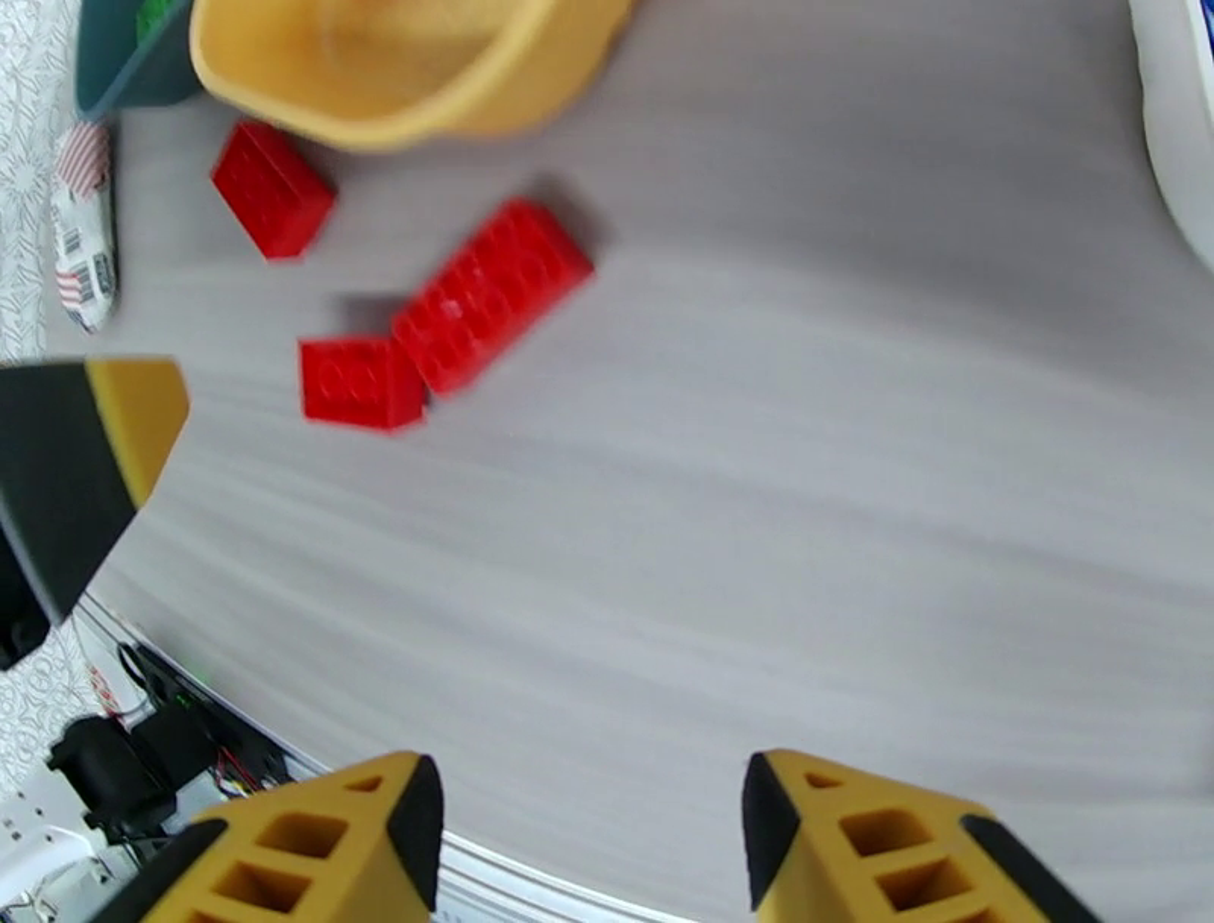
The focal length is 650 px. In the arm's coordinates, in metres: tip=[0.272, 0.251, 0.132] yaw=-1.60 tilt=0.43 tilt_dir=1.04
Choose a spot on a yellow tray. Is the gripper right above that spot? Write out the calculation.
Yellow tray: at (360, 75)
Spot straight below the gripper: (753, 528)
Error right in the picture ≈ -0.147 m
Error up in the picture ≈ 0.165 m
Picture right, in the arm's axes = (cos(yaw), sin(yaw)) = (cos(-1.60), sin(-1.60)) = (-0.029, -1.000)
Picture up, in the arm's axes = (-sin(yaw), cos(yaw)) = (1.000, -0.029)
Move = error right * picture right + error up * picture up = -0.147 * (-0.029, -1.000) + 0.165 * (1.000, -0.029) = (0.169, 0.142) m
New position = tip + move = (0.272, 0.251) + (0.169, 0.142) = (0.441, 0.393) m
Distance to move = sqrt(0.169^2 + 0.142^2) = 0.221 m
Lined up (within 0.02 m)? 0.221 >= 0.02, so no
